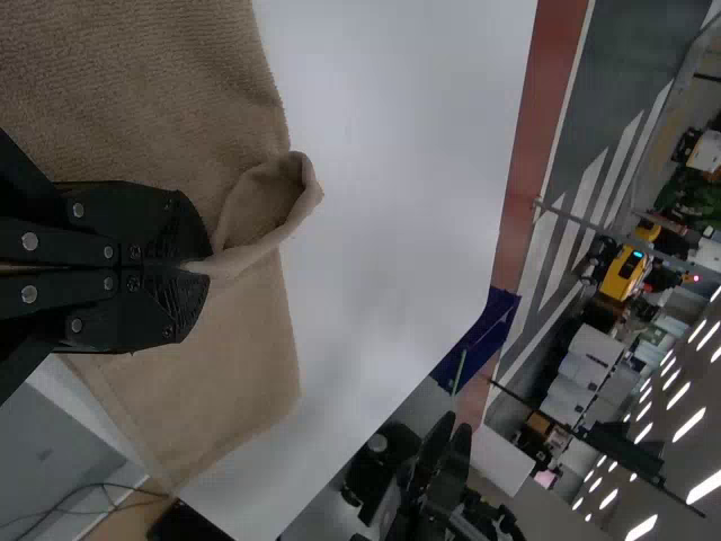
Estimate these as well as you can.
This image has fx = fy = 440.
<question>If I'm looking through this camera, how far away is point x=479, y=418? (in inches) Roughly is fine.</question>
<answer>251 in</answer>
<question>What's the range from the camera to point x=435, y=108? (in inches) Roughly is fine.</question>
<answer>18 in</answer>
<question>Point x=347, y=98 farther than point x=61, y=175 by? (in inches) Roughly is fine.</question>
<answer>5 in</answer>
<question>Tell me the distance from the viewpoint to point x=457, y=186. (in inches) Roughly is fine.</question>
<answer>22 in</answer>
<question>Hey, which is nearer the camera, point x=332, y=207 or point x=112, y=487?</question>
<answer>point x=332, y=207</answer>
<question>Taking depth into account, what's the distance between point x=479, y=418 and point x=332, y=207? (in inches) Roughly is fine.</question>
<answer>260 in</answer>
